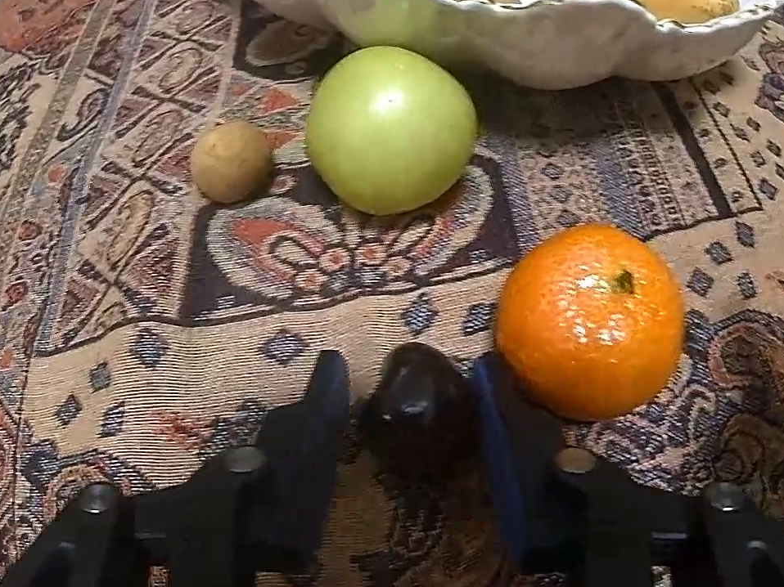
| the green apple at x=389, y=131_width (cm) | 4.5 |
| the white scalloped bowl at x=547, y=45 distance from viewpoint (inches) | 5.1 |
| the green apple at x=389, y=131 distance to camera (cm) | 12.6 |
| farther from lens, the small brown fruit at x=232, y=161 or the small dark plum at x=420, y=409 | small brown fruit |
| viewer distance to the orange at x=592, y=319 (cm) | 9.9 |
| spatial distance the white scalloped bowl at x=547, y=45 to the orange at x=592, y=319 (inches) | 3.0 |
